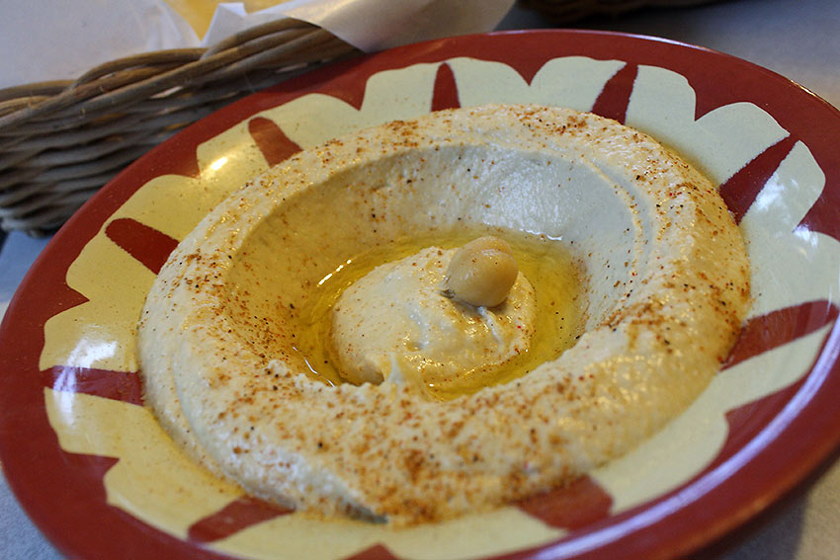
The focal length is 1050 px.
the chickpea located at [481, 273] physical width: 0.013 m
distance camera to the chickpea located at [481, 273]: 0.205 m
